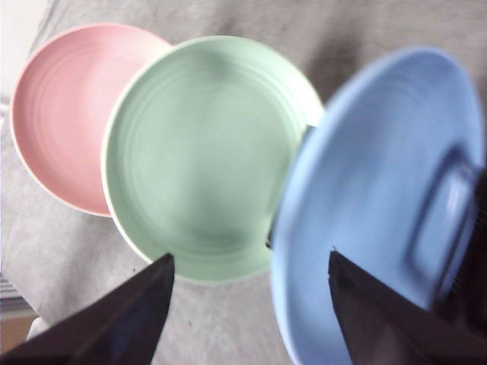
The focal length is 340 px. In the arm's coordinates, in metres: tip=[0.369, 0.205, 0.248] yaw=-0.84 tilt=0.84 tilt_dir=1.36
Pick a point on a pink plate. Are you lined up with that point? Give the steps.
Pink plate: pixel (61, 114)
Going straight down, the gripper lands at: (284, 266)
Gap right in the picture ≈ -0.279 m
Gap up in the picture ≈ 0.160 m
Picture right, in the arm's axes = (cos(yaw), sin(yaw)) = (cos(-0.84), sin(-0.84)) = (0.667, -0.745)
Picture up, in the arm's axes = (-sin(yaw), cos(yaw)) = (0.745, 0.667)
Move = gap right × picture right + gap up × picture up = -0.279 × (0.667, -0.745) + 0.160 × (0.745, 0.667) = (-0.067, 0.315) m
Target = tip + move = (0.369, 0.205) + (-0.067, 0.315) = (0.302, 0.520) m
Length of the move = √((-0.067)² + 0.315²) = 0.322 m
Lined up (within 0.02 m)? 0.322 ≥ 0.02, so no
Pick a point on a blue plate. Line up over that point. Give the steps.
Blue plate: pixel (381, 197)
Going straight down, the gripper lands at: (284, 266)
Gap right in the picture ≈ 0.022 m
Gap up in the picture ≈ 0.046 m
Picture right, in the arm's axes = (cos(yaw), sin(yaw)) = (cos(-0.84), sin(-0.84)) = (0.667, -0.745)
Picture up, in the arm's axes = (-sin(yaw), cos(yaw)) = (0.745, 0.667)
Move = gap right × picture right + gap up × picture up = 0.022 × (0.667, -0.745) + 0.046 × (0.745, 0.667) = (0.049, 0.014) m
Target = tip + move = (0.369, 0.205) + (0.049, 0.014) = (0.418, 0.219) m
Length of the move = √(0.049² + 0.014²) = 0.051 m
Lined up already (within 0.02 m)? 0.051 ≥ 0.02, so no
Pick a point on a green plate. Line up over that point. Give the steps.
Green plate: pixel (202, 156)
Going straight down, the gripper lands at: (284, 266)
Gap right in the picture ≈ -0.117 m
Gap up in the picture ≈ 0.096 m
Picture right, in the arm's axes = (cos(yaw), sin(yaw)) = (cos(-0.84), sin(-0.84)) = (0.667, -0.745)
Picture up, in the arm's axes = (-sin(yaw), cos(yaw)) = (0.745, 0.667)
Move = gap right × picture right + gap up × picture up = -0.117 × (0.667, -0.745) + 0.096 × (0.745, 0.667) = (-0.007, 0.151) m
Target = tip + move = (0.369, 0.205) + (-0.007, 0.151) = (0.362, 0.356) m
Length of the move = √((-0.007)² + 0.151²) = 0.151 m
Lined up already (within 0.02 m)? 0.151 ≥ 0.02, so no
